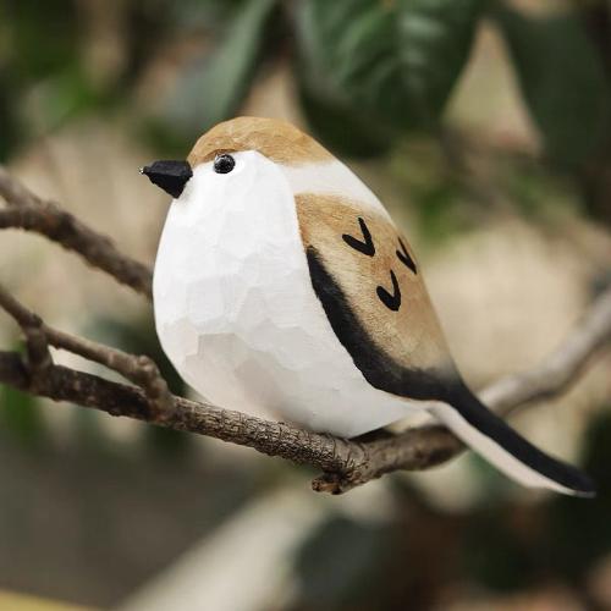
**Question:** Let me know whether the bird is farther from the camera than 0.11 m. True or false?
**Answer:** True

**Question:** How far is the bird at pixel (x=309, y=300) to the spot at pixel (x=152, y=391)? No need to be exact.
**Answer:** 0.04 m

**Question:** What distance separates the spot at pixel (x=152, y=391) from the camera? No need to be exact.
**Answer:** 0.23 m

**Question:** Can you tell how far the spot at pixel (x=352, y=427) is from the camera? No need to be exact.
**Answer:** 0.27 m

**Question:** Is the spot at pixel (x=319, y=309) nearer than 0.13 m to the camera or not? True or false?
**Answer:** False

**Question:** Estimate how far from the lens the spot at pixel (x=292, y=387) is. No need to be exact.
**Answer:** 0.26 m

